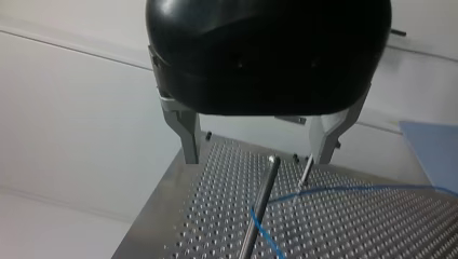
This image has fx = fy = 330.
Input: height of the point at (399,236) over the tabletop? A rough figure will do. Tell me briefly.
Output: It's 0 millimetres up.
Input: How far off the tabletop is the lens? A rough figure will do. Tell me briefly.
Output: It's 267 millimetres up.
